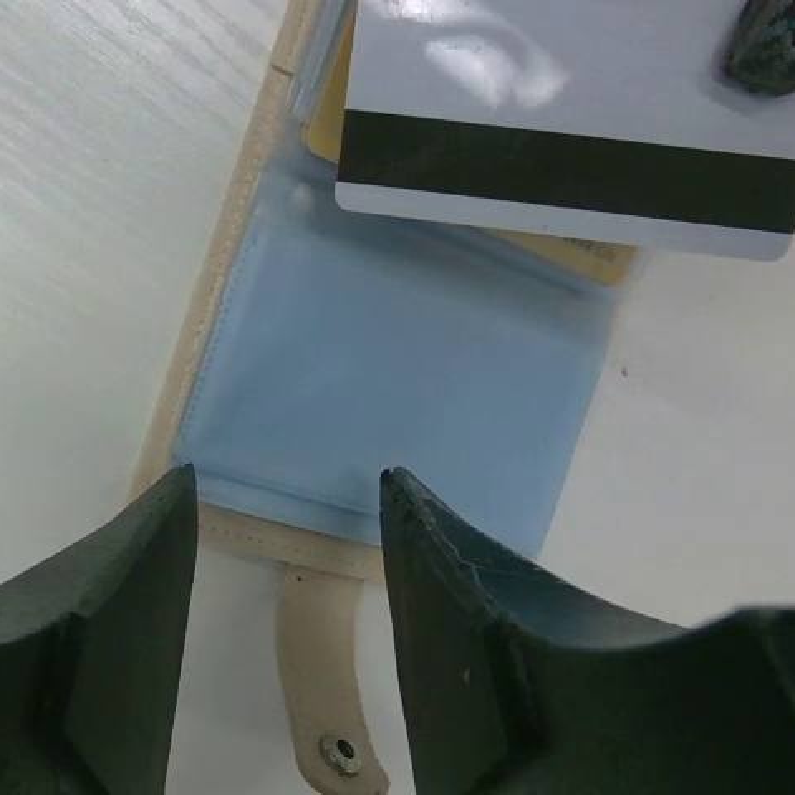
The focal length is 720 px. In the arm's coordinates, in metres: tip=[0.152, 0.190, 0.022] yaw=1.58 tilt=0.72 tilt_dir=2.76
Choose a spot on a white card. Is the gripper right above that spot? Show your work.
White card: at (549, 115)
Spot straight below the gripper: (277, 469)
Error right in the picture ≈ 0.040 m
Error up in the picture ≈ 0.070 m
Picture right, in the arm's axes = (cos(yaw), sin(yaw)) = (cos(1.58), sin(1.58)) = (-0.009, 1.000)
Picture up, in the arm's axes = (-sin(yaw), cos(yaw)) = (-1.000, -0.009)
Move = error right × picture right + error up × picture up = 0.040 × (-0.009, 1.000) + 0.070 × (-1.000, -0.009) = (-0.070, 0.039) m
Target = tip + move = (0.152, 0.190) + (-0.070, 0.039) = (0.082, 0.229) m
Distance to move = √((-0.070)² + 0.039²) = 0.080 m
Lined up (within 0.02 m)? 0.080 ≥ 0.02, so no
